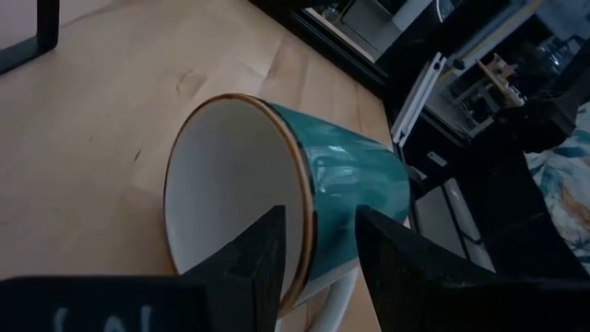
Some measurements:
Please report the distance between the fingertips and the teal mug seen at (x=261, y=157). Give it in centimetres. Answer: 3.6
